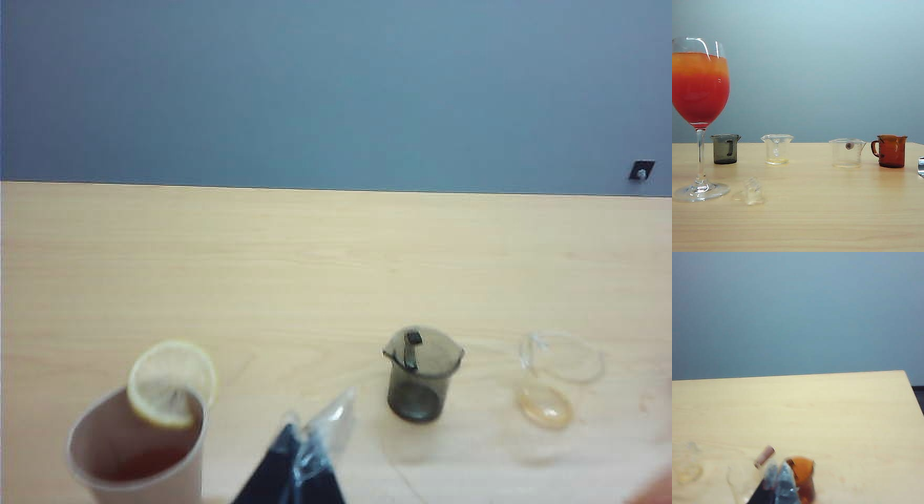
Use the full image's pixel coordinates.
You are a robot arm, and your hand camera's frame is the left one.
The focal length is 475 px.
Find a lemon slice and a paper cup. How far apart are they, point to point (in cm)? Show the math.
Lemon slice: pixel (171, 382), depth ≈ 30.7 cm
Paper cup: pixel (136, 462), depth ≈ 31.7 cm
Offset in the image plane ≈ 6.2 cm
Depth offset = 31.7 − 30.7 = 1.0 cm
Distance = √(offset in the image plane² + depth offset²) = √(6.2² + 1.0²) = 6.3 cm
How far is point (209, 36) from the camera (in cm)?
139.7
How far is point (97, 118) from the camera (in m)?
1.471
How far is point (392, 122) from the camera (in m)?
1.671
